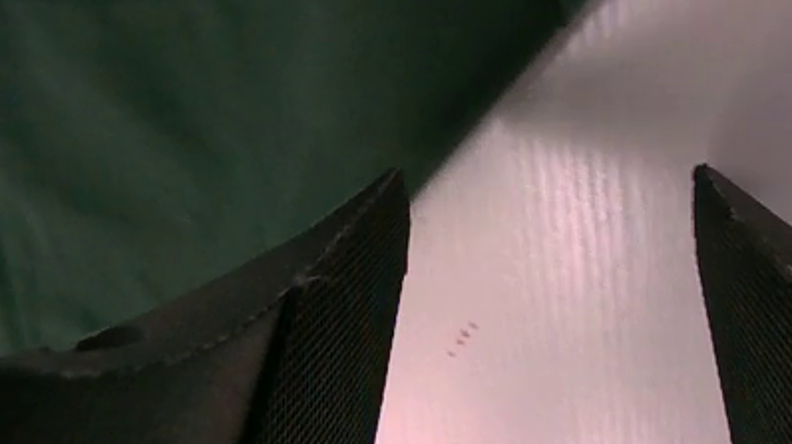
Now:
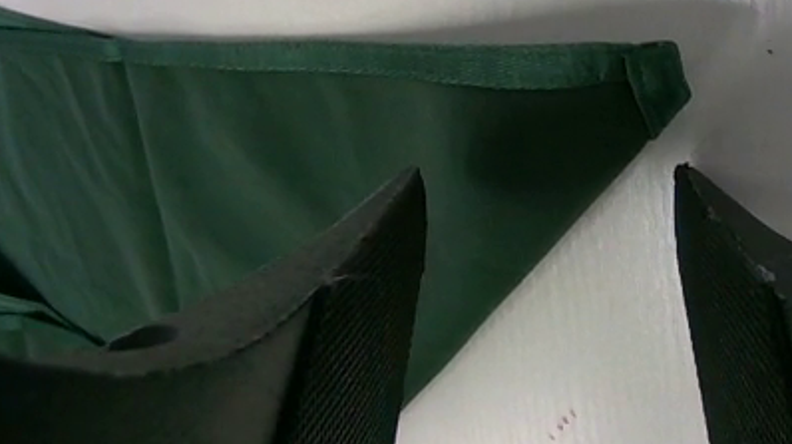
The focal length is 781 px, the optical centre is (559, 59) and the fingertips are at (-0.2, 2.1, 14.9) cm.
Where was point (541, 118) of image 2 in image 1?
[447, 9]
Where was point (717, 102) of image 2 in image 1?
out of view
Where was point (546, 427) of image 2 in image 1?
[443, 341]
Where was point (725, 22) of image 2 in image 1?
out of view
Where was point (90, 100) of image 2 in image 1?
out of view
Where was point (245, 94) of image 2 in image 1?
[93, 22]
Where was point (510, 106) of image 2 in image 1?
out of view
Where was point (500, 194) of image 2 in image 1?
[402, 92]
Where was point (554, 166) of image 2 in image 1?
[460, 60]
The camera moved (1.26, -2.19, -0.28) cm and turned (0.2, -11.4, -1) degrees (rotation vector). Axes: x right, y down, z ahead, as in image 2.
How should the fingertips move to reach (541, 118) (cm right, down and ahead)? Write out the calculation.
Match in image 1: (447, 9)
Lens distortion: small
With the camera's turn undone = (447, 9) rotated by (-0.2, 11.4, 1) degrees = (604, 12)
Disparity in y = 12 - 118 = -106 px
Pixels from centre = 12 - 59 = -47 px
Depth = (focal length * move down - pixels from centre * move ahead) / disparity = (781 * (-2.19) - (-47) * (-0.28)) / (-106) = (-1710.39 - 13.16) / (-106) = -1723.55 / (-106) = 16.3 cm
Right of the camera = (x - centre x) * depth / focal length = (541 - 559) * 16.3 / 781 = -0.4 cm
Down from the camera = (y - centre y) * depth / focal length = (118 - 59) * 16.3 / 781 = 1.2 cm
From the fingertips = (right, down, depth) - fingertips = (-0.4, 1.2, 16.3) - (-0.2, 2.1, 14.9) = (-0.2, -0.9, 1.4) cm
Would the fingertips close on that exact spot? maybe
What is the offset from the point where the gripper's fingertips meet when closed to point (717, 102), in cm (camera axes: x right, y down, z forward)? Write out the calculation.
Match in image 1: out of view, so can't triangulate
Depth by eye ≈ 14.1 cm
Right of the camera = (x - centre x) * depth / focal length = (717 - 559) * 14.1 / 781 = 2.9 cm
Down from the camera = (y - centre y) * depth / focal length = (102 - 59) * 14.1 / 781 = 0.8 cm
From the fingertips = (right, down, depth) - fingertips = (2.9, 0.8, 14.1) - (-0.2, 2.1, 14.9) = (3.1, -1.3, -0.8) cm
Would the fingertips close on that exact spot? maybe
